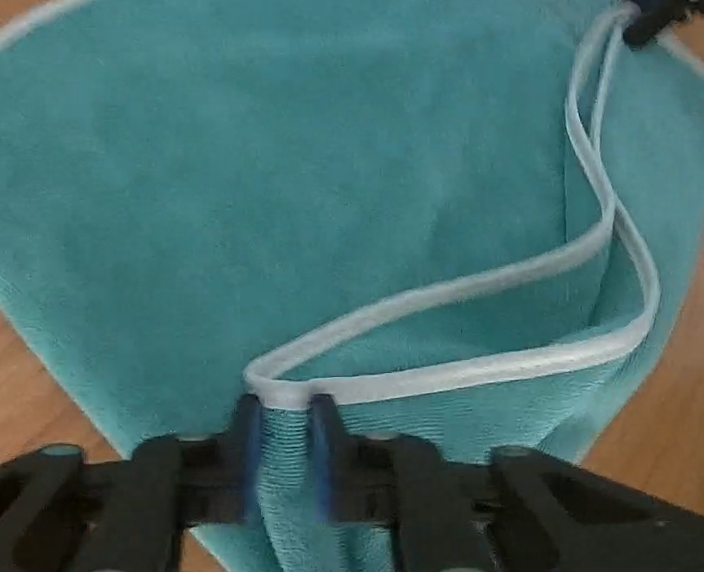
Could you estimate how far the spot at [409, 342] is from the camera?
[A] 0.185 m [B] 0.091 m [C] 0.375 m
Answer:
A
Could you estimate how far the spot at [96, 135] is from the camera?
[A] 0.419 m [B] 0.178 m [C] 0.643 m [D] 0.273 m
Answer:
B
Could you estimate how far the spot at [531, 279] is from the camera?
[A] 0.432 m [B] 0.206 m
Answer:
B
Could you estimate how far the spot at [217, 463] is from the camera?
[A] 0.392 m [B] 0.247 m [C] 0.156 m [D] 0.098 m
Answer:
D
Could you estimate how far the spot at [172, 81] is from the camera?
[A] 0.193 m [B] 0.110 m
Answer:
A
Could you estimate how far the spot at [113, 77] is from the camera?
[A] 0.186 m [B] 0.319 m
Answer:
A
